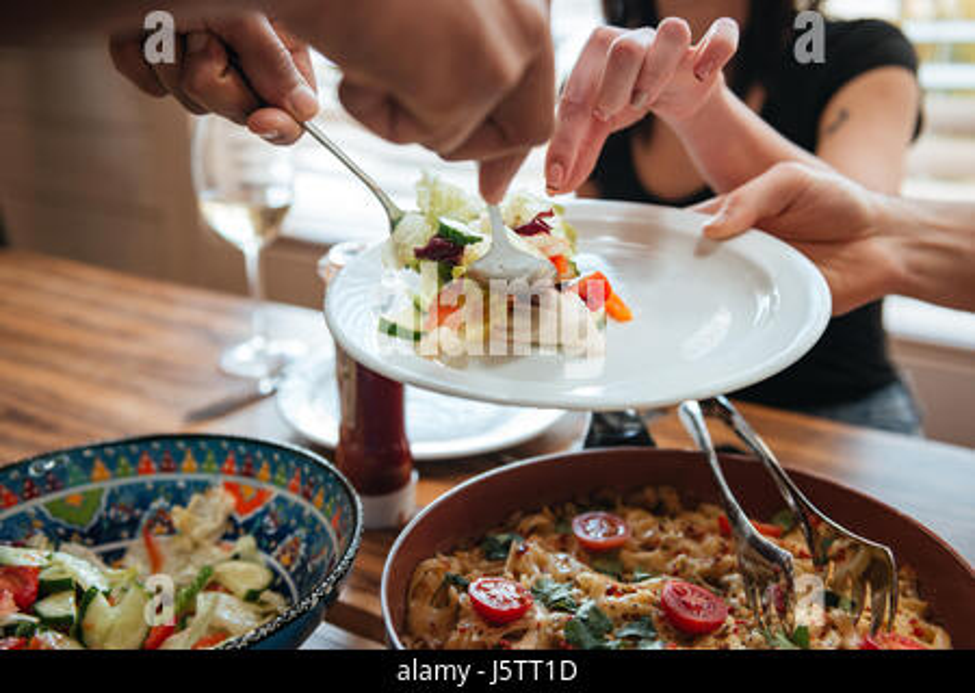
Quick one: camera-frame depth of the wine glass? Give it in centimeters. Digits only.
112.2
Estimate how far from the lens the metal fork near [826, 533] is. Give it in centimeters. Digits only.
67.2
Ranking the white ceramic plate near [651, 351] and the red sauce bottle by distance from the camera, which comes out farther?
red sauce bottle
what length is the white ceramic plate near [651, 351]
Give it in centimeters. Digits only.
25.8
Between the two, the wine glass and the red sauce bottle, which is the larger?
wine glass
